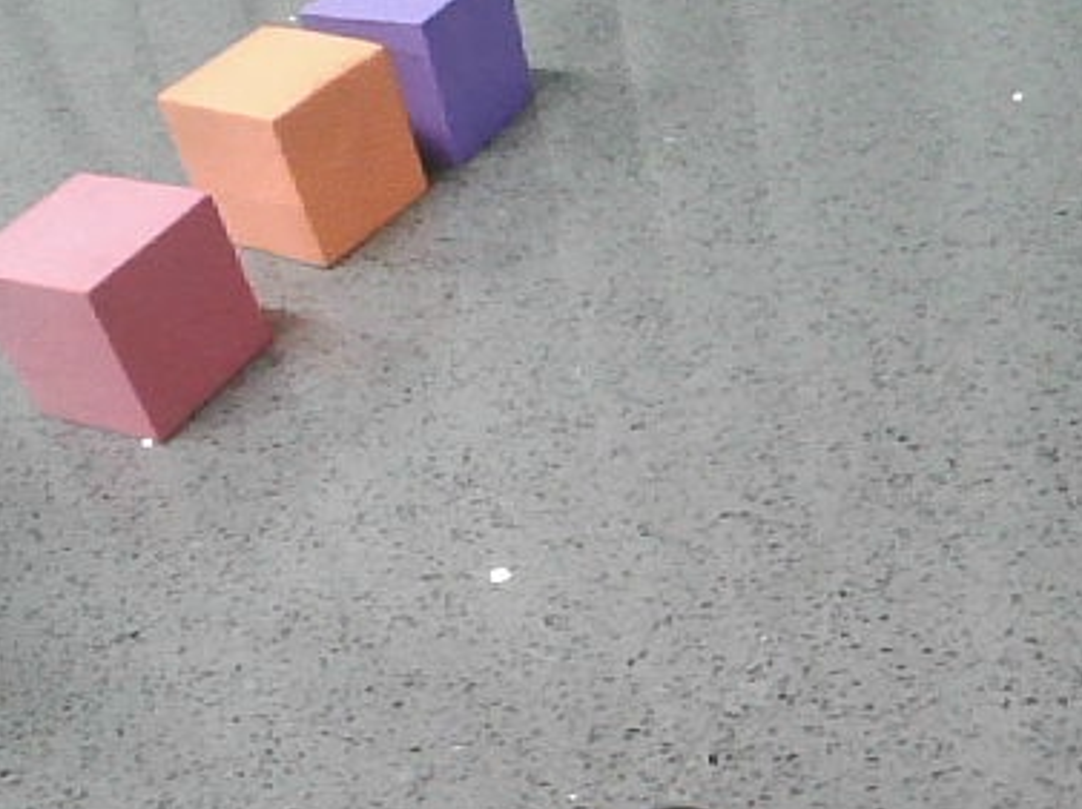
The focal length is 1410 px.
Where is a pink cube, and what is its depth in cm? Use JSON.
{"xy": [113, 296], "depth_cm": 42.9}
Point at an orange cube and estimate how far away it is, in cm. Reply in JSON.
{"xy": [291, 124], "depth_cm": 49.2}
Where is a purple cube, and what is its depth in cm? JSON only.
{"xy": [431, 4], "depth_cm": 53.6}
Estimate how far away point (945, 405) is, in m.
0.41
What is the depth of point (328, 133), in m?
0.51
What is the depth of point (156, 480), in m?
0.45
